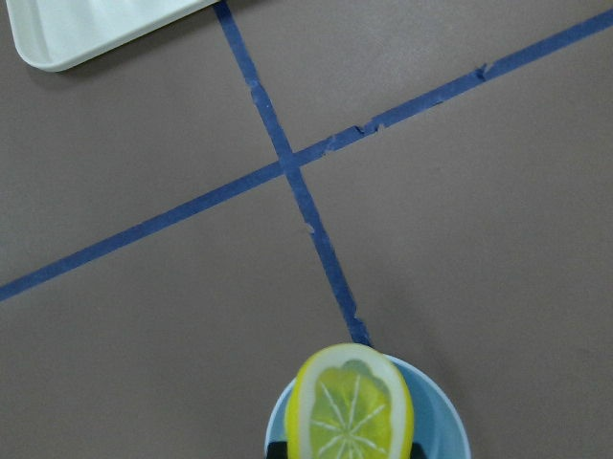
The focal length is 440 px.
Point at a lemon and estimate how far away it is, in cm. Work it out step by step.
Position in the image: (350, 406)
Opposite edges: (289, 401), (411, 401)
Size in the image = 411 - 289 = 122 px
Actual size ≈ 4.3 cm
Distance from the camera = focal length · actual size / size in the image = 440 · 4.3 / 122 = 15.5 cm
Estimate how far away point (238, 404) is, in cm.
26.0
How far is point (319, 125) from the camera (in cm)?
28.0
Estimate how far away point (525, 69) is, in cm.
26.3
